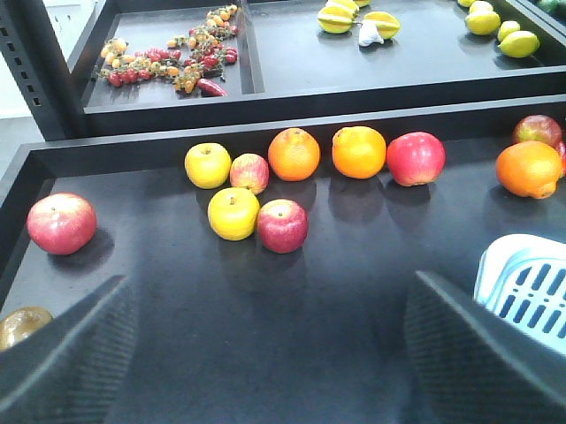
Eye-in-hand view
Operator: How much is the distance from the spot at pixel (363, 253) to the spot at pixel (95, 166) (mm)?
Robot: 502
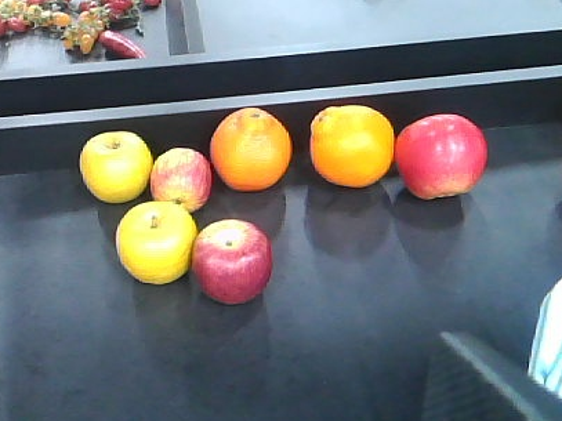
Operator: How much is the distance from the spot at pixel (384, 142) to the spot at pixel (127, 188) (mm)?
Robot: 280
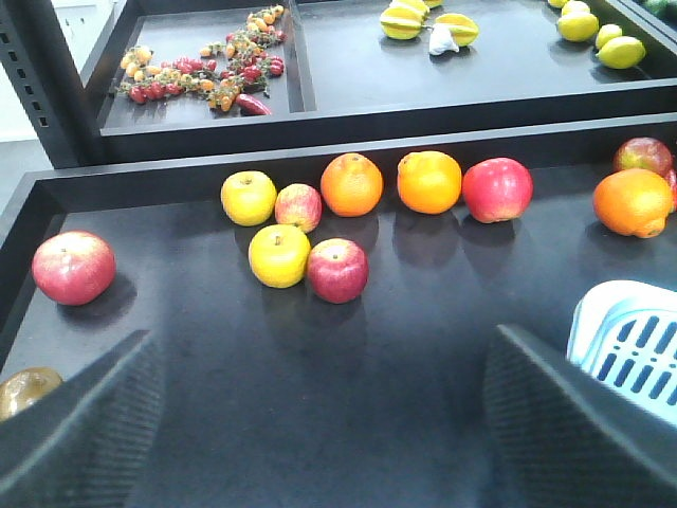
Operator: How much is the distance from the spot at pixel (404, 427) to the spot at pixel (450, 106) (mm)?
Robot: 543
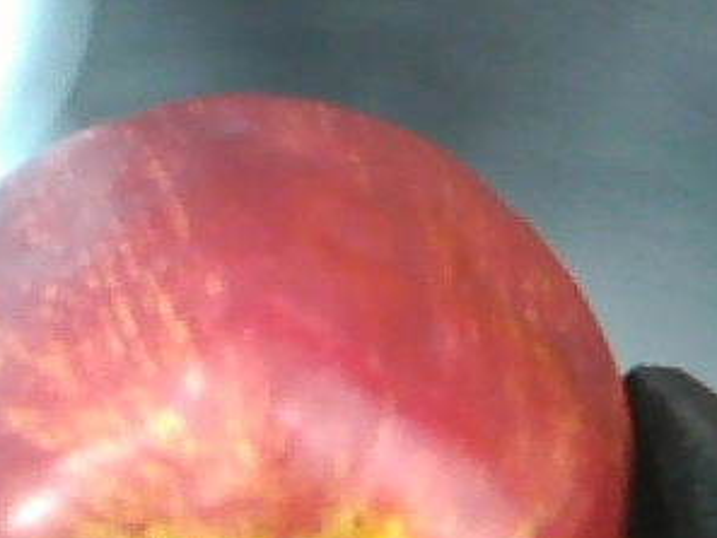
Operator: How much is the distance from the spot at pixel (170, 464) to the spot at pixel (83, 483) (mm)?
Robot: 7
